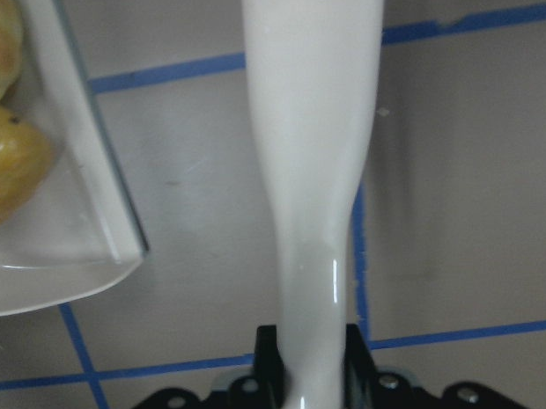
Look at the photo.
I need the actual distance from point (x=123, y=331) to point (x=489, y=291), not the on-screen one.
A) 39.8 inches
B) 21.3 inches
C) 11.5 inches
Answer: C)
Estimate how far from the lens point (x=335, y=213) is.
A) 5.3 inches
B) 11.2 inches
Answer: A)
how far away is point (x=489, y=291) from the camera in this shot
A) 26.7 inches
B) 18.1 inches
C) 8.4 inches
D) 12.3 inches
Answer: D)
